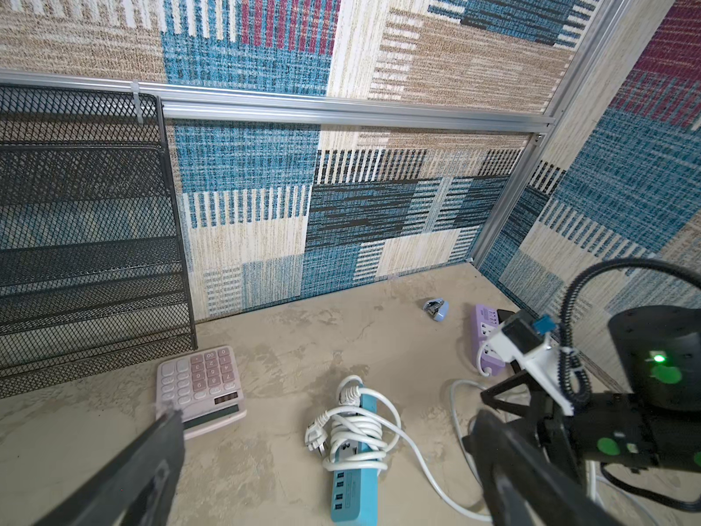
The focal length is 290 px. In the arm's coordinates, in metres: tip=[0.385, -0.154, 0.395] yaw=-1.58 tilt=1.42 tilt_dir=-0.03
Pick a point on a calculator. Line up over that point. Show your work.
Calculator: pixel (201, 387)
Spot straight below the gripper: below the picture
Error right in the picture ≈ -0.150 m
Error up in the picture ≈ 0.213 m
Picture right, in the arm's axes = (cos(yaw), sin(yaw)) = (cos(-1.58), sin(-1.58)) = (-0.009, -1.000)
Picture up, in the arm's axes = (-sin(yaw), cos(yaw)) = (1.000, -0.009)
Move = error right · picture right + error up · picture up = -0.150 · (-0.009, -1.000) + 0.213 · (1.000, -0.009) = (0.214, 0.148) m
New position = tip + move = (0.385, -0.154) + (0.214, 0.148) = (0.599, -0.006) m
Distance to move = √(0.214² + 0.148²) = 0.260 m
Lined up before the move (within 0.02 m)? 0.260 ≥ 0.02, so no
